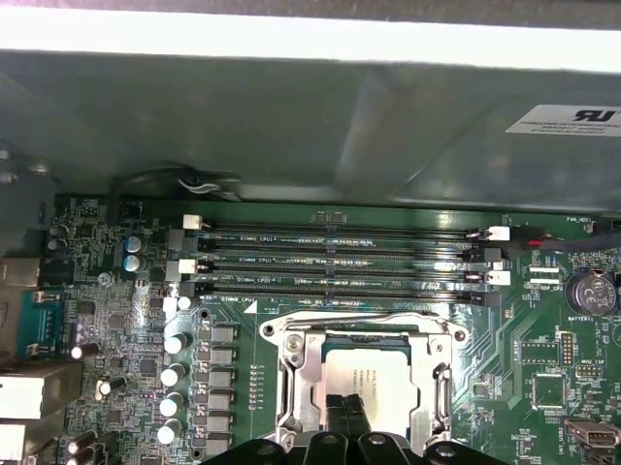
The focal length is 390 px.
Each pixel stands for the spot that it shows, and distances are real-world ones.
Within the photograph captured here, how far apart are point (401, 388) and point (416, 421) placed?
0.056 ft

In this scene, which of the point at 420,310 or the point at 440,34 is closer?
the point at 440,34

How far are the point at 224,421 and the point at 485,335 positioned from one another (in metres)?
0.133

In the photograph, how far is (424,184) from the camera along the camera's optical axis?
158 mm

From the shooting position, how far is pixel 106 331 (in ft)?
0.613

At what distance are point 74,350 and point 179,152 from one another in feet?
0.363

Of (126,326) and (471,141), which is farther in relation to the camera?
(126,326)

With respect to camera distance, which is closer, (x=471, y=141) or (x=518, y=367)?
(x=471, y=141)

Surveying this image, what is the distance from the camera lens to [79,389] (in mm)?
183

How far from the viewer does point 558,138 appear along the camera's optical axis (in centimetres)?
10.0

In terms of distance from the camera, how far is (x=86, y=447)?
0.574 feet

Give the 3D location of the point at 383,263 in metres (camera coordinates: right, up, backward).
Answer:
(0.036, -0.013, -0.191)

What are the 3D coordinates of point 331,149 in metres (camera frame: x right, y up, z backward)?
(0.006, 0.028, -0.121)

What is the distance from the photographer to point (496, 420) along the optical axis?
7.31 inches

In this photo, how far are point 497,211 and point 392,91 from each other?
0.139 metres

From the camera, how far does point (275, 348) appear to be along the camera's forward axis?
187 millimetres

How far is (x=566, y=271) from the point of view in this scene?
0.635ft
